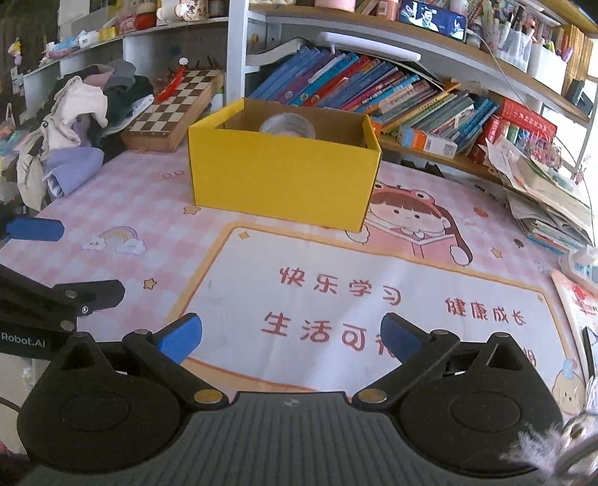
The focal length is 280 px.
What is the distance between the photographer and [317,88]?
2.007ft

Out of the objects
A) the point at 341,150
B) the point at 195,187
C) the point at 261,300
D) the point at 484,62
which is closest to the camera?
the point at 261,300

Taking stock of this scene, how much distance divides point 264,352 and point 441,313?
19.9 centimetres

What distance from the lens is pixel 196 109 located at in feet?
1.862

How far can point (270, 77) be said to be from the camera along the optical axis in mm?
622

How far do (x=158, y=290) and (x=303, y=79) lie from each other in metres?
0.602

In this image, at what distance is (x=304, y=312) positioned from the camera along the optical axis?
268 millimetres

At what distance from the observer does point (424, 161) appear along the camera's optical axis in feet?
2.042

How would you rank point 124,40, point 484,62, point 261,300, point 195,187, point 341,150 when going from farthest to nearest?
point 124,40, point 484,62, point 195,187, point 341,150, point 261,300

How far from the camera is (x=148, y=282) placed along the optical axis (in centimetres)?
27.6

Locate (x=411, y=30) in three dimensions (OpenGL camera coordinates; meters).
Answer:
(0.262, 0.465, -0.417)

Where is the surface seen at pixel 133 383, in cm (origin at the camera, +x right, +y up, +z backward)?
(-3.8, -3.3, -5.4)

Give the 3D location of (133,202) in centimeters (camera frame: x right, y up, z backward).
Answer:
(-24.4, 7.2, -38.7)

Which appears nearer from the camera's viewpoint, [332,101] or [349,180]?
[349,180]

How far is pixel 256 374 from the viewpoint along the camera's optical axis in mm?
214

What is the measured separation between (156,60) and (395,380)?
109.5 centimetres

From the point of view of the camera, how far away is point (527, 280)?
32.8cm

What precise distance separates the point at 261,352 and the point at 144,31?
0.893 meters

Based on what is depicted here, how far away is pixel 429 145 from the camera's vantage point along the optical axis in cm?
57.3

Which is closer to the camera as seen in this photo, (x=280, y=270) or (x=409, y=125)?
(x=280, y=270)

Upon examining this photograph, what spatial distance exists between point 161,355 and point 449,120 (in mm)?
754

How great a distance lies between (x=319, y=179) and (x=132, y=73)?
0.643 meters
